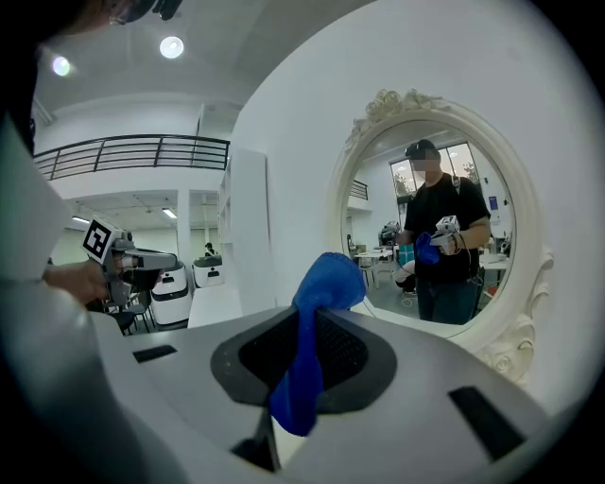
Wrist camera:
farther from camera (the cloth at column 308, row 350 vs the spot at pixel column 310, row 228): the spot at pixel column 310, row 228
camera range to the spot at pixel column 259, row 276: 92 cm
distant one of the spot at pixel column 345, row 226, the spot at pixel column 287, row 266: the spot at pixel column 287, row 266
